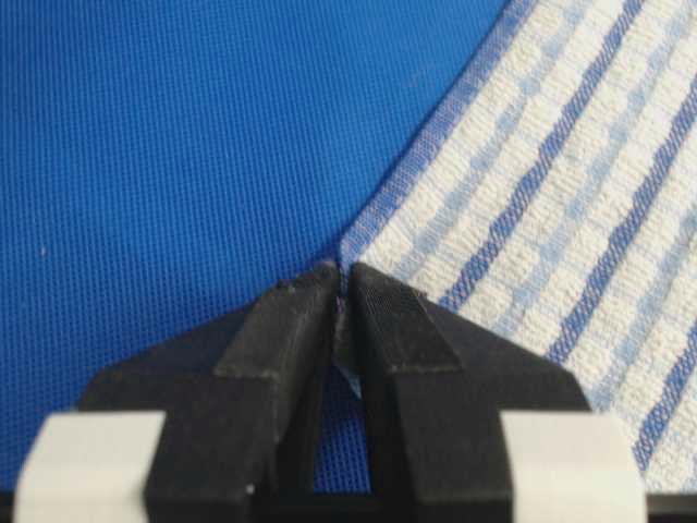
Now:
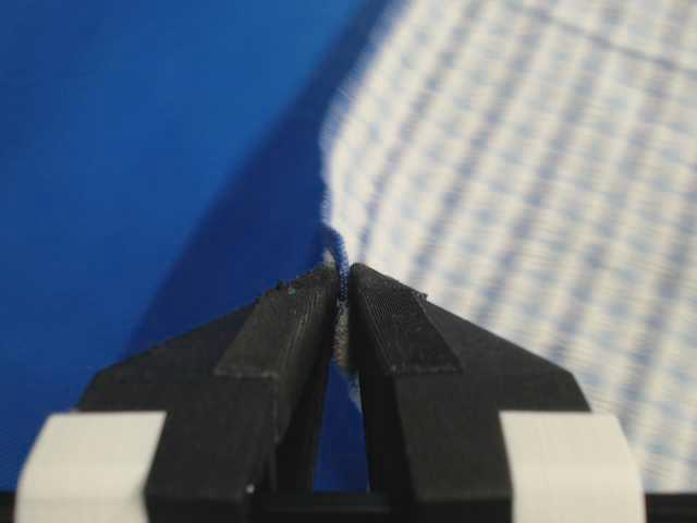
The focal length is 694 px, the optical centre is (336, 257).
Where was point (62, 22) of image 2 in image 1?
out of view
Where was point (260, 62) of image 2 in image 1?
out of view
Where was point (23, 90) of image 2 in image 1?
out of view
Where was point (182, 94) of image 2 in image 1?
out of view
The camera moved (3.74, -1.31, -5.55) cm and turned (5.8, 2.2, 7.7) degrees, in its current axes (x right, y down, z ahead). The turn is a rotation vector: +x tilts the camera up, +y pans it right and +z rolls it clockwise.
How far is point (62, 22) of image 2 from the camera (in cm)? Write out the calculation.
In image 1: out of view, so can't triangulate
Depth ~ 27.1 cm
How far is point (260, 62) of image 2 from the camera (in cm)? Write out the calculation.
In image 1: out of view, so can't triangulate
Depth ~ 27.0 cm
